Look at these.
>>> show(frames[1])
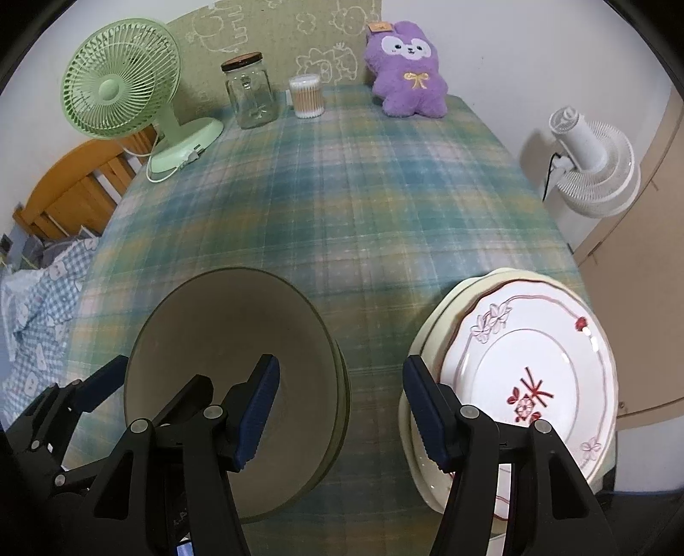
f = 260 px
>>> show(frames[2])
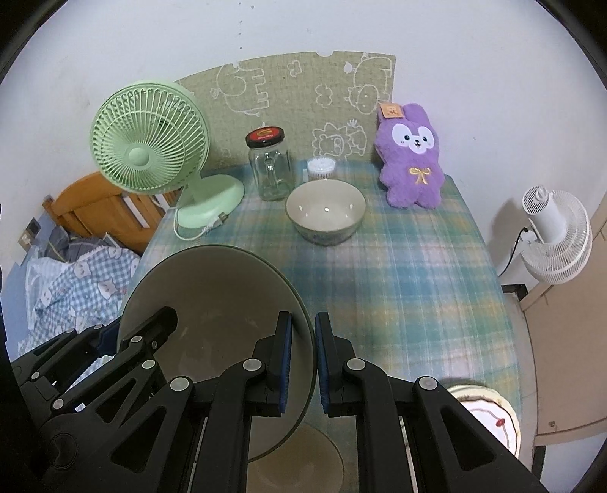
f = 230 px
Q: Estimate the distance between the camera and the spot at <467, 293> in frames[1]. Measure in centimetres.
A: 17.8 cm
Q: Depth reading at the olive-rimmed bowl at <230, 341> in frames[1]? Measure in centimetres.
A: 14.2 cm
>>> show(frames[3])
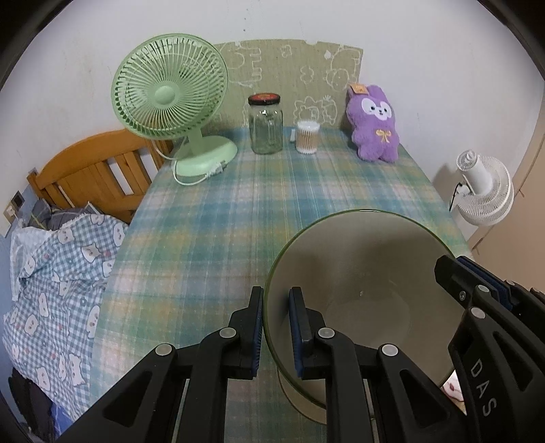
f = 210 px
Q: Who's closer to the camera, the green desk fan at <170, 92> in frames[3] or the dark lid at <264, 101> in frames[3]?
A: the green desk fan
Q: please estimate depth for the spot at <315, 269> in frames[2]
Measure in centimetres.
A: 36.4 cm
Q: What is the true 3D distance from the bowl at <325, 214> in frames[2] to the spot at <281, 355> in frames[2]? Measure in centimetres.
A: 33.8 cm
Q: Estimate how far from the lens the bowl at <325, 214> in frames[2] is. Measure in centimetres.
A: 39.6 cm
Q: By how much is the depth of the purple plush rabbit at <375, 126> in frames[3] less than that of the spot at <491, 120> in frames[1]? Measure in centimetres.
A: 7.4 cm
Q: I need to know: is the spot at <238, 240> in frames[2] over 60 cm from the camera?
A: no
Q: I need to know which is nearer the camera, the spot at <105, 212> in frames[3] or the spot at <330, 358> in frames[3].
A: the spot at <330, 358> in frames[3]
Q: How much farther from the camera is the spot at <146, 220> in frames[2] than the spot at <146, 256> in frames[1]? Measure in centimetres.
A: 42.9 cm
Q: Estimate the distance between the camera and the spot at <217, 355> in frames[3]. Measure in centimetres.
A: 6.3 cm
